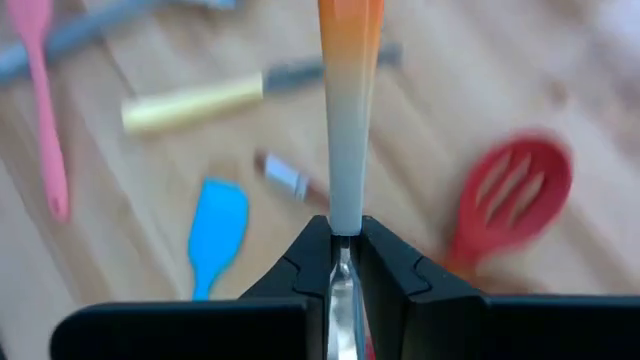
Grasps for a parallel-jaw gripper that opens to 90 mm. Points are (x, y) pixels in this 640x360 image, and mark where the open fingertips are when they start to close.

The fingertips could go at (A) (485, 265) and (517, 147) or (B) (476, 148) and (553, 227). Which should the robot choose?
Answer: B

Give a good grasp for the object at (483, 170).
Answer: [[451, 166], [546, 242]]

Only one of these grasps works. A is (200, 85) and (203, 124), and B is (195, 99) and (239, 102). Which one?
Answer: A

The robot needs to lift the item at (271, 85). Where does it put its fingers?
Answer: [[210, 78], [218, 125]]

